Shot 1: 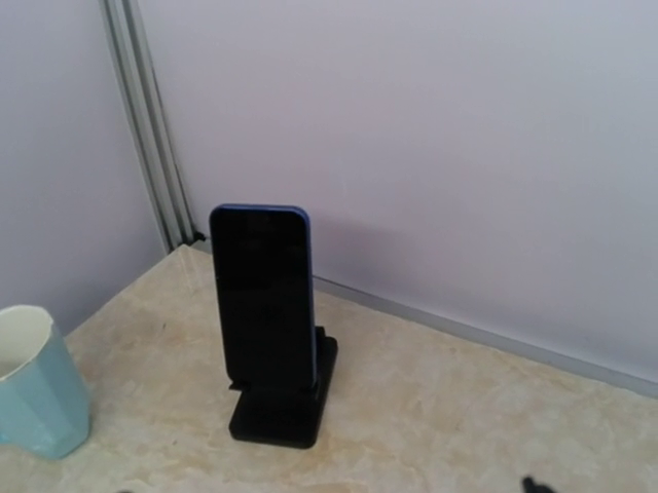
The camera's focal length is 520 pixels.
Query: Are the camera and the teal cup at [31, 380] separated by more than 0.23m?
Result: yes
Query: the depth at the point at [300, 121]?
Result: around 0.485m
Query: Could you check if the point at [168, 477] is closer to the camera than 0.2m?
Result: no
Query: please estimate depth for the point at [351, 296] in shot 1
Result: around 0.547m
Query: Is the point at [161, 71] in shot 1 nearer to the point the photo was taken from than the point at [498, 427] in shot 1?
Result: no
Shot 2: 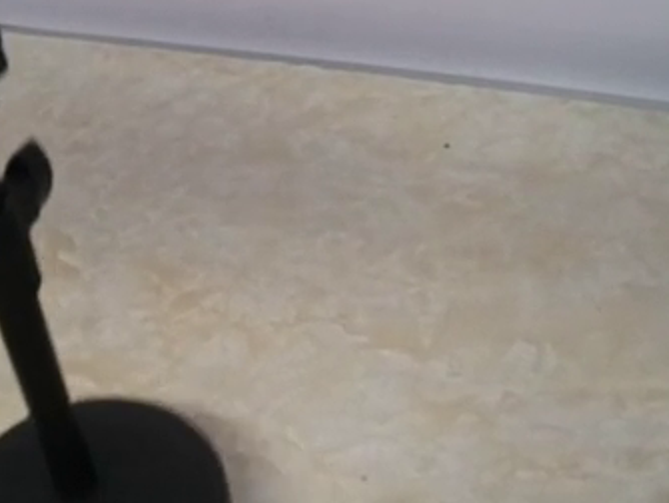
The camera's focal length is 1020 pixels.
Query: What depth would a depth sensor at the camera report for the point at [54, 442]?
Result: around 0.364m
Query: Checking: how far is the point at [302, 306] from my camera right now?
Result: around 0.498m
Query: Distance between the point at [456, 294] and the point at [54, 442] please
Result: around 0.210m
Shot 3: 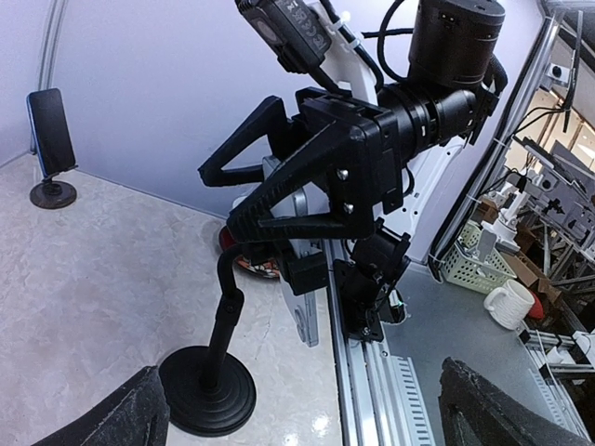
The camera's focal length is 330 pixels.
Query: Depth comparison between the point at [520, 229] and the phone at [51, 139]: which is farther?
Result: the point at [520, 229]
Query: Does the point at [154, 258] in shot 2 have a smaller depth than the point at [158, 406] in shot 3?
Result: no
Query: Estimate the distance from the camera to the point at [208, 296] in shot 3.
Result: around 0.449m
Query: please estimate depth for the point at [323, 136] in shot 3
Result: around 0.155m
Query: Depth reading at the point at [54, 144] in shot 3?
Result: around 0.432m
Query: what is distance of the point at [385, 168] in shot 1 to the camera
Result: around 0.462m
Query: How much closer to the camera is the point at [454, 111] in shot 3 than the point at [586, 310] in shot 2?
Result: 0.267m
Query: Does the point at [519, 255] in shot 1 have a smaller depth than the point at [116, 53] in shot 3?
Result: yes
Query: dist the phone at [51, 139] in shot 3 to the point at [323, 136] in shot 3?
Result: around 0.509m
